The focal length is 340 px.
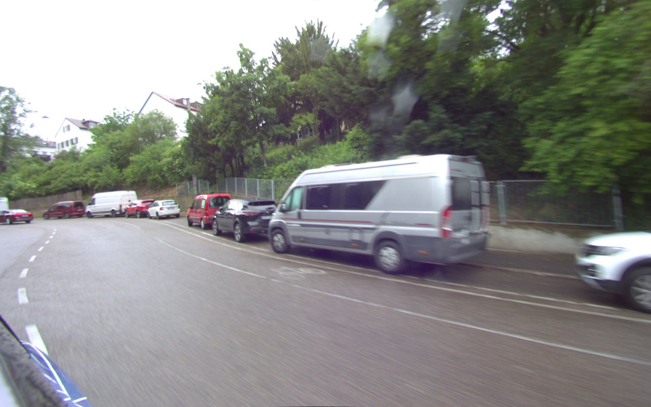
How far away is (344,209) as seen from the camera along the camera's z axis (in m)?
8.27

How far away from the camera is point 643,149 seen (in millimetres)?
6992

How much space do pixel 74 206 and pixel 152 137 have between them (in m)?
12.8

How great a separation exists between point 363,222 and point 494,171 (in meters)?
5.69

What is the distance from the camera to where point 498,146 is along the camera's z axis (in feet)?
33.3

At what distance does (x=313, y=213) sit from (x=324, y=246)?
3.03 ft

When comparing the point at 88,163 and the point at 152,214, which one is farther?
the point at 88,163

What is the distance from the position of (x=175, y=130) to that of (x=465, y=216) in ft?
162

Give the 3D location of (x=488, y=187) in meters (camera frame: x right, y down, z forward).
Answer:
(3.73, -0.32, 7.52)

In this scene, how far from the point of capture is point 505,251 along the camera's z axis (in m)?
9.26

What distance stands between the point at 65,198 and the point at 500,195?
171ft

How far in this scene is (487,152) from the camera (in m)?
10.8

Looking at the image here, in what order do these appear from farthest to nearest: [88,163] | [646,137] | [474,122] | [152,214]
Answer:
1. [88,163]
2. [152,214]
3. [474,122]
4. [646,137]

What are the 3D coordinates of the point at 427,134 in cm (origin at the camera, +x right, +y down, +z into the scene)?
(329, -204, 1040)

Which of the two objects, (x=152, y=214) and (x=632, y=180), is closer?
(x=632, y=180)

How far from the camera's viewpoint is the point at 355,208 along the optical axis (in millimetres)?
8069

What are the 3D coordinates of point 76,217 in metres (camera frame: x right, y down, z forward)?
(-28.41, 1.71, 39.44)

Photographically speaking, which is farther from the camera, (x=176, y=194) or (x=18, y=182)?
(x=18, y=182)

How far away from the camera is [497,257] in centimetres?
854

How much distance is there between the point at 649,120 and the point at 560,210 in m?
3.61

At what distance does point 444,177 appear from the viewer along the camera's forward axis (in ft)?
21.2

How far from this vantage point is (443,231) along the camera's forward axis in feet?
21.1

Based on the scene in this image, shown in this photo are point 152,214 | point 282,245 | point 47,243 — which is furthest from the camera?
point 152,214
